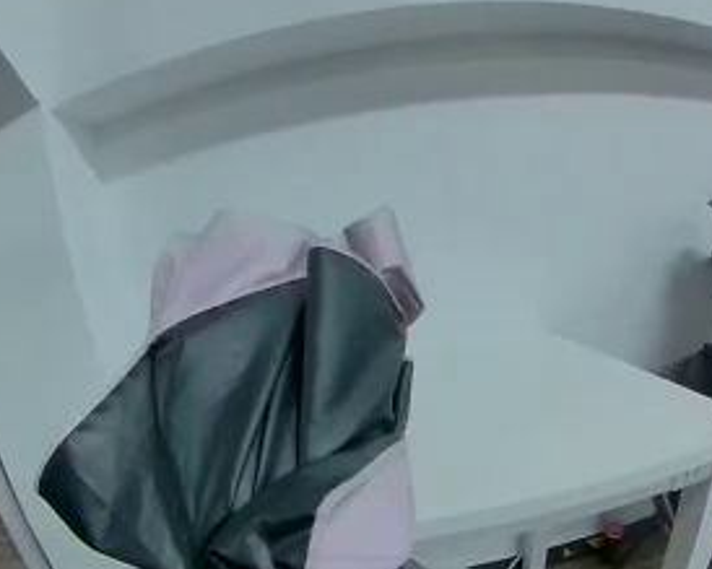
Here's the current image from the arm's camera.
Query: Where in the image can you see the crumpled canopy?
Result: (x=253, y=396)
